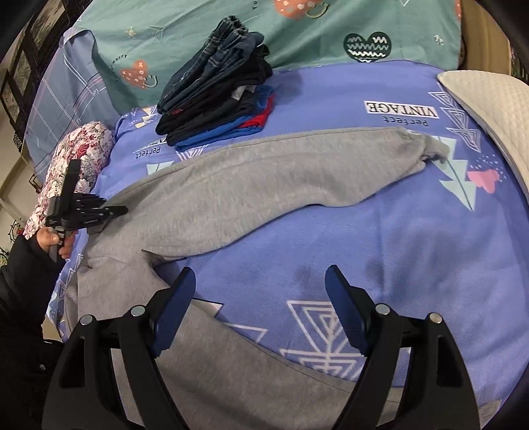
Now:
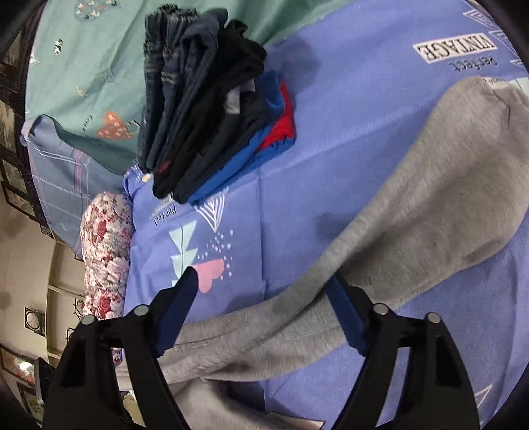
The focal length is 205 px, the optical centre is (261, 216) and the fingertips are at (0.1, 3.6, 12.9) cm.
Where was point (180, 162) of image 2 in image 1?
[188, 113]
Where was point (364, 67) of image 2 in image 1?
[326, 102]
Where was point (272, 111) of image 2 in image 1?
[257, 108]
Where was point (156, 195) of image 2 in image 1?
[157, 130]
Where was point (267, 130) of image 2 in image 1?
[249, 118]
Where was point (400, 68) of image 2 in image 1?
[348, 109]
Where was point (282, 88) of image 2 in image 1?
[269, 98]
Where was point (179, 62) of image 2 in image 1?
[224, 57]
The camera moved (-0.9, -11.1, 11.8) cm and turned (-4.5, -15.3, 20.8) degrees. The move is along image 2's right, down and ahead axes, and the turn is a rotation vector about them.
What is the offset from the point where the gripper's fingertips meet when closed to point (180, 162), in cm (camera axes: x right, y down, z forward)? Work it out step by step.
Same point in image 1: (188, 113)
Lens distortion: too large to triangulate
Estimated depth: about 25.6 cm
Right of the camera: about -11.1 cm
Down from the camera: about -7.3 cm
From the fingertips = (right, down, depth) - fingertips = (-11.1, -7.3, 25.6) - (0.1, 3.6, 12.9) = (-11.2, -10.9, 12.7) cm
Would closing now pinch that exact spot? no
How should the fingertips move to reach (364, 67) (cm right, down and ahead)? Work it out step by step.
Same point in image 1: (326, 102)
Lens distortion: too large to triangulate
Estimated depth: about 18.2 cm
Right of the camera: about 13.0 cm
Down from the camera: about -18.8 cm
From the fingertips = (right, down, depth) - fingertips = (13.0, -18.8, 18.2) - (0.1, 3.6, 12.9) = (12.9, -22.4, 5.3) cm
Would closing now pinch that exact spot? no
